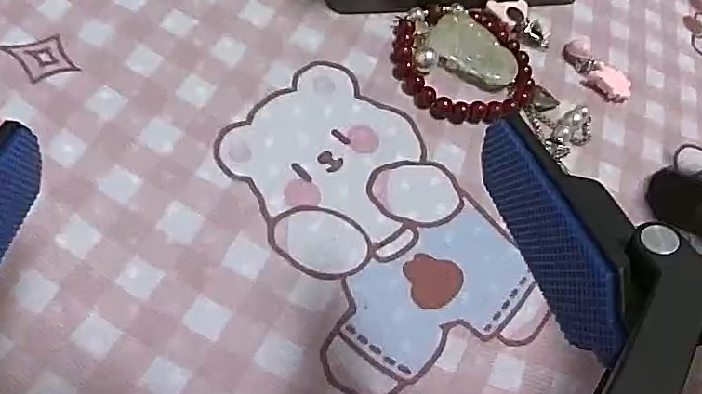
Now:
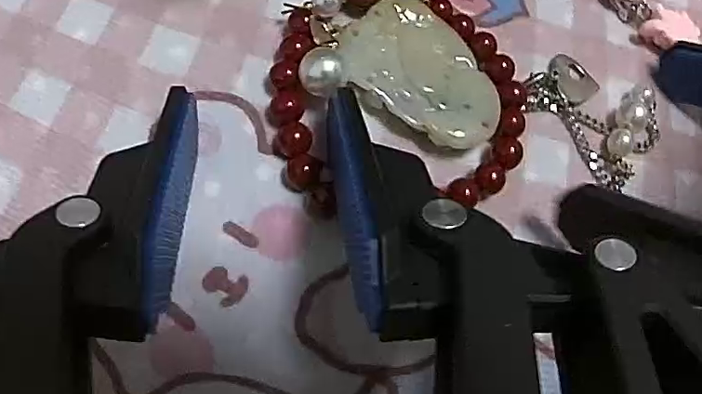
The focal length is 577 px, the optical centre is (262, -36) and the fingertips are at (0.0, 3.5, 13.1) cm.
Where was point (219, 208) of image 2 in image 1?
[330, 122]
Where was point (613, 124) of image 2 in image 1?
[559, 124]
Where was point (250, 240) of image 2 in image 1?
[346, 140]
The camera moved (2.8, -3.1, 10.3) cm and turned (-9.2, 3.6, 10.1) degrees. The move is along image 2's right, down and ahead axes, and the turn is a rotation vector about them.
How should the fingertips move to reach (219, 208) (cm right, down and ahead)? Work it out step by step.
In image 1: (330, 122)
Lens distortion: noticeable, but triangulation still works here
Corrected for the turn = (330, 122) rotated by (9.2, -3.6, -10.1) degrees = (310, 15)
Shift in y = 15 − 208 = -193 px
Pixels from centre = 15 − (-36) = 51 px
Depth = (focal length × move down − pixels from centre × move ahead) ÷ shift = (577 × (-3.1) − 51 × 10.3) ÷ (-193) = (-1788.7 − 525.3) ÷ (-193) = -2314 ÷ (-193) = 12.0 cm
Right of the camera ≈ -0.9 cm
Down from the camera ≈ 5.4 cm
Offset = (right, down, depth) − fingertips = (-0.9, 5.4, 12.0) − (0.0, 3.5, 13.1) = (-0.9, 1.9, -1.1) cm
Is that point where the fingertips would close? maybe
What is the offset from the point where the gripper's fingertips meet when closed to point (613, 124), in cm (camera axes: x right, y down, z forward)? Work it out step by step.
In image 1: (559, 124)
Lens distortion: noticeable, but triangulation still works here
Corrected for the turn = (559, 124) rotated by (9.2, -3.6, -10.1) degrees = (522, -23)
Shift in y = -23 − 124 = -147 px
Pixels from centre = -23 − (-36) = 13 px
Depth = (focal length × move down − pixels from centre × move ahead) ÷ shift = (577 × (-3.1) − 13 × 10.3) ÷ (-147) = (-1788.7 − 133.9) ÷ (-147) = -1922.6 ÷ (-147) = 13.1 cm
Right of the camera ≈ 9.5 cm
Down from the camera ≈ 4.3 cm
Offset = (right, down, depth) − fingertips = (9.5, 4.3, 13.1) − (0.0, 3.5, 13.1) = (9.5, 0.8, 0.0) cm
Is that point where the fingertips would close? no
